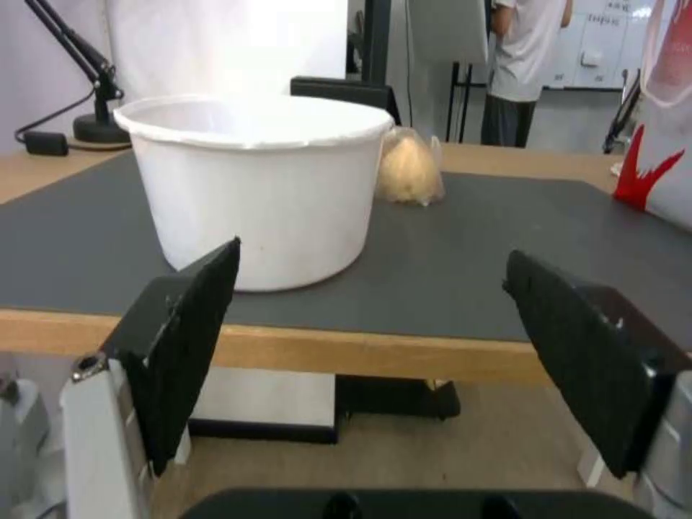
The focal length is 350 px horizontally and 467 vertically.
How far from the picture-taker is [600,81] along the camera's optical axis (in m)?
2.84

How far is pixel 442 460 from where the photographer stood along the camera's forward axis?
3.749 ft

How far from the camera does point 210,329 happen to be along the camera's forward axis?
0.10 meters

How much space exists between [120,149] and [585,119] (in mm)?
3521

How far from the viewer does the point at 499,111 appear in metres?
2.15

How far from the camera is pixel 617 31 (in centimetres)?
273.3

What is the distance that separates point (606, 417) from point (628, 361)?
0.01 metres

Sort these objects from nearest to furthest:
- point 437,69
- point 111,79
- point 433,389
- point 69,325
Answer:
point 69,325, point 111,79, point 433,389, point 437,69

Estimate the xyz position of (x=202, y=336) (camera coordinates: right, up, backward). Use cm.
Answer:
(-4.1, -1.6, -10.0)

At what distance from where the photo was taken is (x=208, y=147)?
0.677 feet

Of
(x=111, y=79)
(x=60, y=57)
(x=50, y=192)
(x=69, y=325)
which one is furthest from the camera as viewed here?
(x=60, y=57)

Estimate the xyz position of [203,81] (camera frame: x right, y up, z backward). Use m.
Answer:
(-0.332, 0.316, -0.813)

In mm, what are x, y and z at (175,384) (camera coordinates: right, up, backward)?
(-42, -23, -86)

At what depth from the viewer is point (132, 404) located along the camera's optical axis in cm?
7.5

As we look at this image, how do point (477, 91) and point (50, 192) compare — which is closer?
point (50, 192)

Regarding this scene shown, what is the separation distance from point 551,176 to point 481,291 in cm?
43.6

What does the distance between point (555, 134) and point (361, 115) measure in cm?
331.9

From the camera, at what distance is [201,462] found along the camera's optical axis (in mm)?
1100

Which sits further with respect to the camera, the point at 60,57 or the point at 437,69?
the point at 437,69

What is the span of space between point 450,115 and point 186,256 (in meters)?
2.78

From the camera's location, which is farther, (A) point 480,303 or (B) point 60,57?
(B) point 60,57

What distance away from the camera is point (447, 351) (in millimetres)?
232

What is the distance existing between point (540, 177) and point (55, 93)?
103.5 cm
